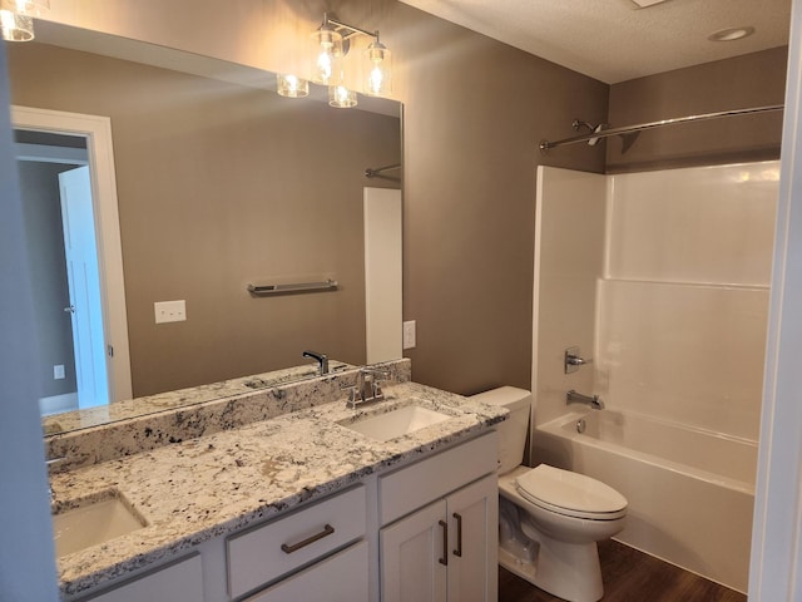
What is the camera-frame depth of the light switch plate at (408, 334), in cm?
218.2
